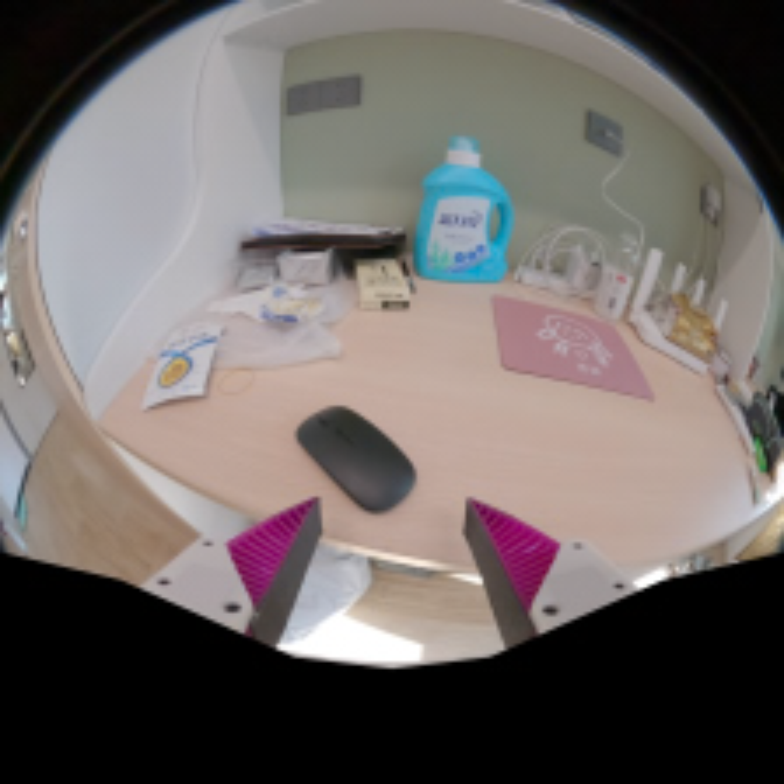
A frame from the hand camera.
**Question:** distance camera the small dark mouse
[inches] Roughly is fine.
**Answer:** 9

**Question:** What is the distance between the camera and the blue detergent bottle? [inches] Roughly is fine.
**Answer:** 18

**Question:** Could you tell me the width of the small dark mouse? [inches] Roughly is fine.
**Answer:** 2

